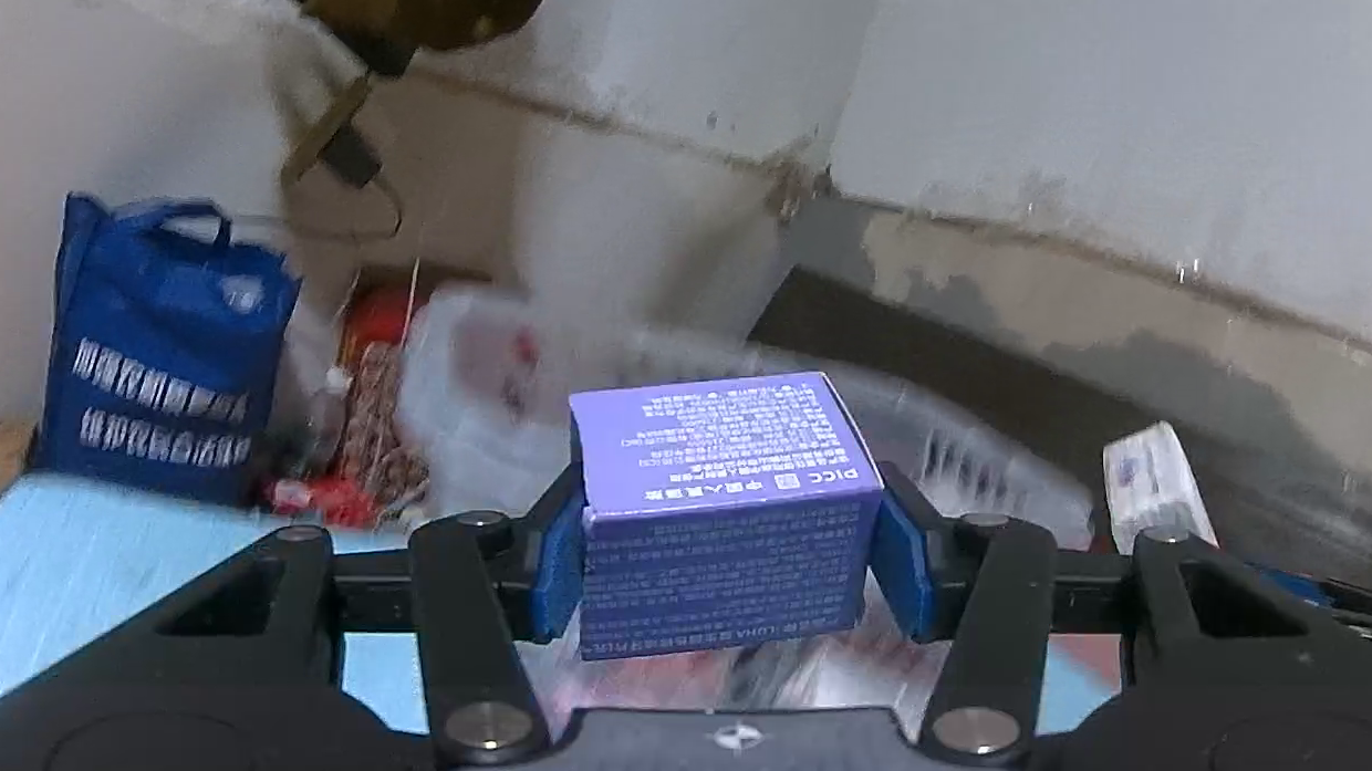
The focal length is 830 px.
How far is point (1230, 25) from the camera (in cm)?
101.1
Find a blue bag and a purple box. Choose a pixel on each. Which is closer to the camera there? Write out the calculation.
Blue bag: at (167, 325), depth ≈ 64.6 cm
Purple box: at (733, 500), depth ≈ 12.8 cm
Comparison: 12.8 < 64.6
Closer: purple box
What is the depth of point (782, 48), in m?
1.327
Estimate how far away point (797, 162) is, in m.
1.434
